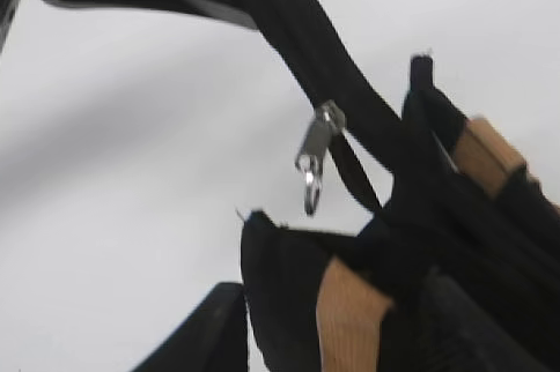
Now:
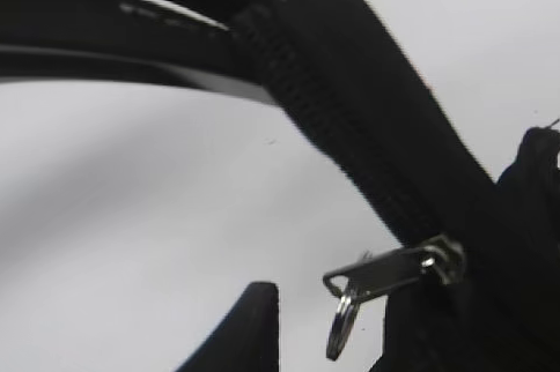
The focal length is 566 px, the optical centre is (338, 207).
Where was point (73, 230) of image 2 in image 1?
[76, 170]
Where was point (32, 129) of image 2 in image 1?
[37, 88]
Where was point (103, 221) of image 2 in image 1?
[102, 163]
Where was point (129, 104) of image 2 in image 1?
[122, 68]
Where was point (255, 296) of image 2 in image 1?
on the gripper
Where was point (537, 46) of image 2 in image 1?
[463, 30]
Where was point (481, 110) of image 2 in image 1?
hidden
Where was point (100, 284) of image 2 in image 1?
[100, 213]
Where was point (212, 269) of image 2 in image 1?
[194, 201]
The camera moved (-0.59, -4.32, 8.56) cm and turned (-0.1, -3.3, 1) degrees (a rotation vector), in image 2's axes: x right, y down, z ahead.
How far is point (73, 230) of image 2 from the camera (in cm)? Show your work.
Same point in image 1: (76, 170)
Lens distortion: small
Without the rotation = (76, 170) rotated by (0.1, 3.3, -1) degrees = (114, 174)
Parallax in y = 174 - 230 = -56 px
Pixels from centre = 174 - 207 = -33 px
Depth = (focal length * move down - pixels from centre * move ahead) / parallax = (566 * (-4.32) - (-33) * 8.56) / (-56) = (-2445.12 - (-282.48)) / (-56) = -2162.64 / (-56) = 38.6 cm
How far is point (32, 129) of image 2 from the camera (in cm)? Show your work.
Same point in image 1: (37, 88)
Lens distortion: small
Without the rotation = (37, 88) rotated by (0.1, 3.3, -1) degrees = (76, 95)
Parallax in x = 76 - 32 = 44 px
Pixels from centre = 76 - 338 = -262 px
Depth = (focal length * move right - pixels from centre * move ahead) / parallax = (566 * (-0.59) - (-262) * 8.56) / 44 = (-333.94 - (-2242.72)) / 44 = 1908.78 / 44 = 43.4 cm
